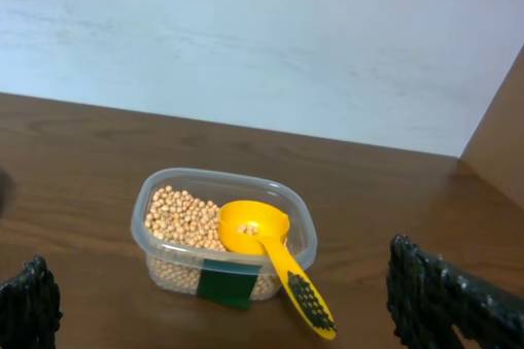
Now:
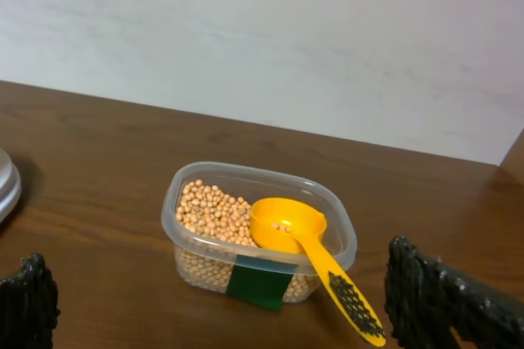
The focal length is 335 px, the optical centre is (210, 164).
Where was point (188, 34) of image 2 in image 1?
[159, 38]
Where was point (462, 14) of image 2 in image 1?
[420, 16]
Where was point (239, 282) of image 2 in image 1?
[207, 284]
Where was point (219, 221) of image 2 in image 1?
[189, 226]
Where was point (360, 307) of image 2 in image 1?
[315, 303]
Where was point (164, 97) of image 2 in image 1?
[137, 100]
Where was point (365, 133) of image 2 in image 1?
[335, 130]
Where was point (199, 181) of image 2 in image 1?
[168, 187]
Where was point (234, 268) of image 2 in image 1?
[201, 271]
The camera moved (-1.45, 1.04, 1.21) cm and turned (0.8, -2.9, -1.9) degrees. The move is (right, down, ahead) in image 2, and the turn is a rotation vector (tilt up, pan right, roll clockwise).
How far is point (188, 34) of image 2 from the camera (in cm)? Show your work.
Same point in image 1: (159, 38)
Lens distortion: small
Without the rotation = (159, 38) rotated by (-0.8, 2.9, 1.9) degrees = (181, 43)
Parallax in y = 43 - 34 = 9 px, too small to triangulate
Depth by eye: about 54.8 cm
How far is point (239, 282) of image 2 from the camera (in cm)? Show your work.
Same point in image 1: (207, 284)
Lens distortion: small
Without the rotation = (207, 284) rotated by (-0.8, 2.9, 1.9) degrees = (220, 289)
Parallax in x = 220 - 239 = -19 px
Pixels from centre = 220 - 210 = 10 px
Depth = (focal length * move right - pixels from centre * move ahead) / parallax = (335 * (-1.45) - 10 * 1.21) / (-19) = (-485.75 - 12.1) / (-19) = -497.85 / (-19) = 26.2 cm
